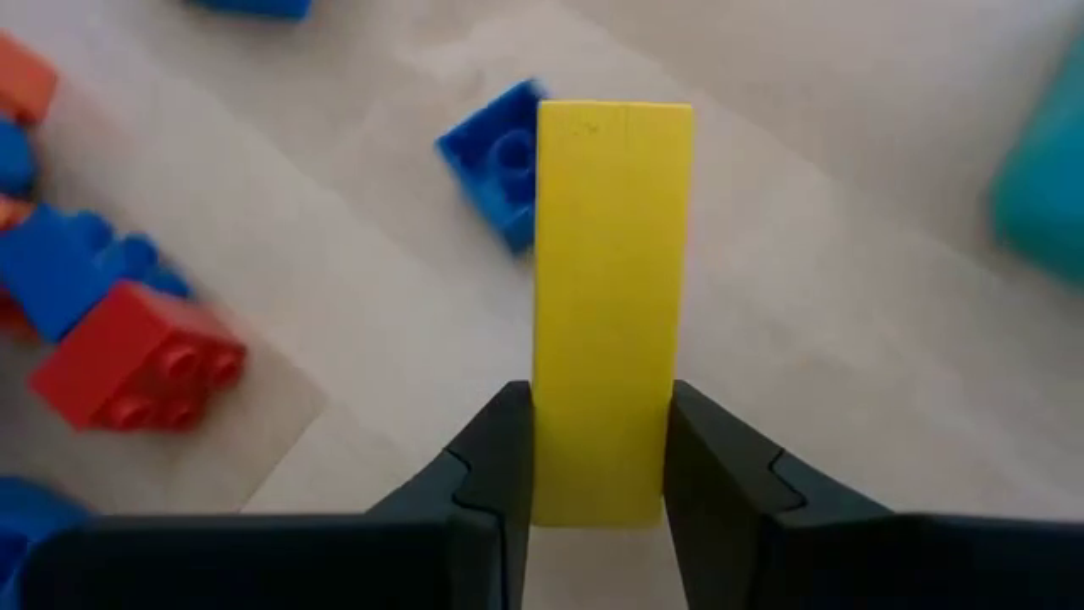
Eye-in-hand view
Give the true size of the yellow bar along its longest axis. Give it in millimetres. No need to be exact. 70 millimetres
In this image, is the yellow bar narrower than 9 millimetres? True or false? false
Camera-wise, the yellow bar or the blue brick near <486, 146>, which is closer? the yellow bar
